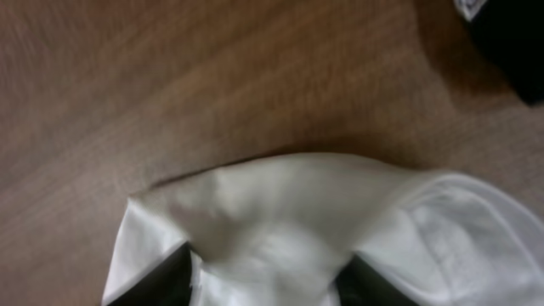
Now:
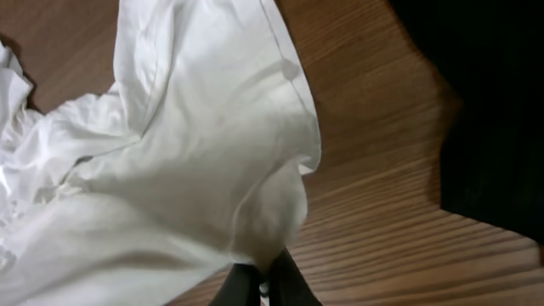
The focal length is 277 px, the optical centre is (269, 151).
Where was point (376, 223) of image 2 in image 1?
out of view
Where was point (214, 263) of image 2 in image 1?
out of view
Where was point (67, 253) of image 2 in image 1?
out of view
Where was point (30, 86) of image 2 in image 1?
out of view
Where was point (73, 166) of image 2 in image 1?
out of view
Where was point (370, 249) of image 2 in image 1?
out of view
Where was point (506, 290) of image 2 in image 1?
out of view
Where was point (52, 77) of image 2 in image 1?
out of view
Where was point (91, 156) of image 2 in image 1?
out of view
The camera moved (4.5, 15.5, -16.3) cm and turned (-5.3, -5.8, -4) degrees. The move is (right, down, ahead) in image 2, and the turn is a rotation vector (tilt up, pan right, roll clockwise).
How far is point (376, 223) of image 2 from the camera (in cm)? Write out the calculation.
In image 1: out of view, so can't triangulate
Depth ≈ 27.0 cm
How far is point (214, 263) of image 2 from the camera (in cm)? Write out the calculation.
In image 1: out of view, so can't triangulate
Depth ≈ 32.5 cm
